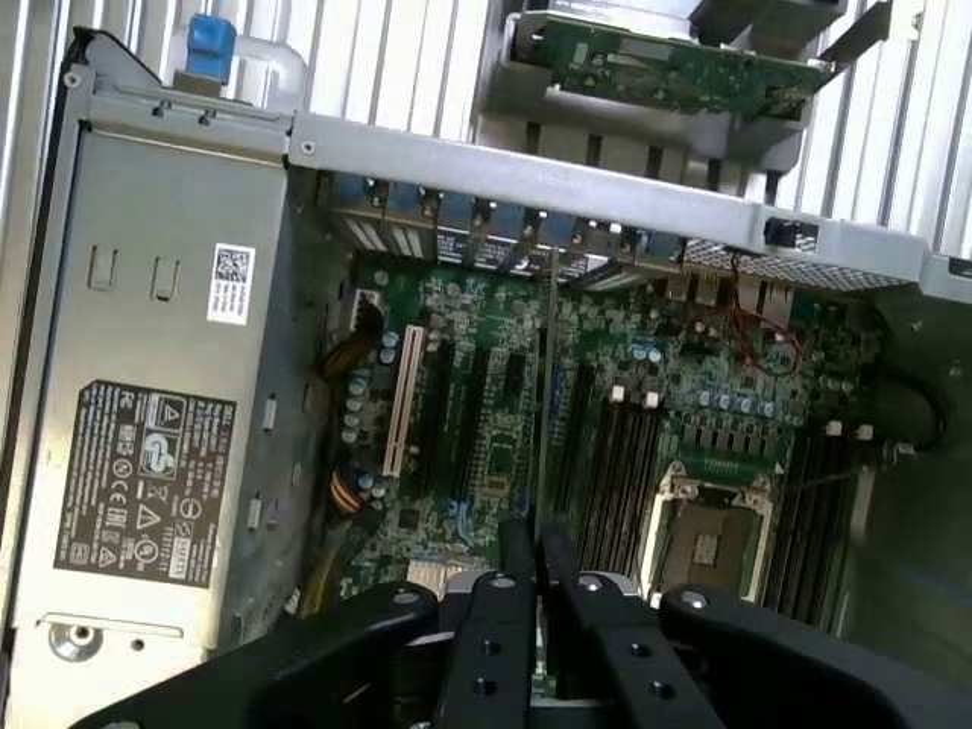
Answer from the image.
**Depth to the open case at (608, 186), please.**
around 202mm

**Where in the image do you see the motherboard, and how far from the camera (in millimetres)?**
(456, 312), 353mm

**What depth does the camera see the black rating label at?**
around 197mm

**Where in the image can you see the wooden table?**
This photo doesn't show any wooden table.

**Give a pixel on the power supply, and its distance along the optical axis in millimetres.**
(152, 213), 193mm

